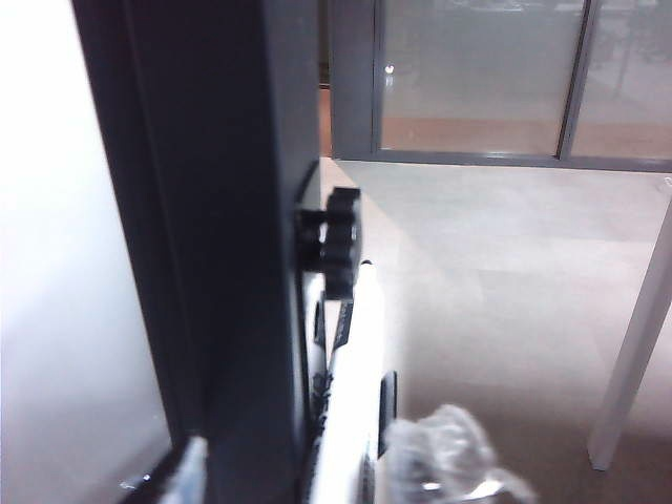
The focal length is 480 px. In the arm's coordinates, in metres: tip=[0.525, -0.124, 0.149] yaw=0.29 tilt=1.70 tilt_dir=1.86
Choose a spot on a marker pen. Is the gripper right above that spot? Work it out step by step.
Marker pen: pixel (352, 369)
Where the gripper would land: (297, 436)
Error right in the picture ≈ 0.011 m
Error up in the picture ≈ 0.030 m
Picture right, in the arm's axes = (cos(yaw), sin(yaw)) = (cos(0.29), sin(0.29)) = (0.958, 0.286)
Picture up, in the arm's axes = (-sin(yaw), cos(yaw)) = (-0.286, 0.958)
Move = error right × picture right + error up × picture up = 0.011 × (0.958, 0.286) + 0.030 × (-0.286, 0.958) = (0.002, 0.032) m
Target = tip + move = (0.525, -0.124) + (0.002, 0.032) = (0.527, -0.092) m
Length of the move = √(0.002² + 0.032²) = 0.032 m
Lined up (within 0.02 m)? 0.032 ≥ 0.02, so no
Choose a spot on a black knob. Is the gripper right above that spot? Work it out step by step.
Black knob: pixel (338, 238)
Where the gripper would land: (297, 436)
Error right in the picture ≈ 0.008 m
Error up in the picture ≈ 0.010 m
Picture right, in the arm's axes = (cos(yaw), sin(yaw)) = (cos(0.29), sin(0.29)) = (0.958, 0.286)
Picture up, in the arm's axes = (-sin(yaw), cos(yaw)) = (-0.286, 0.958)
Move = error right × picture right + error up × picture up = 0.008 × (0.958, 0.286) + 0.010 × (-0.286, 0.958) = (0.005, 0.012) m
Target = tip + move = (0.525, -0.124) + (0.005, 0.012) = (0.530, -0.112) m
Length of the move = √(0.005² + 0.012²) = 0.013 m
Lined up (within 0.02 m)? 0.013 < 0.02, so yes
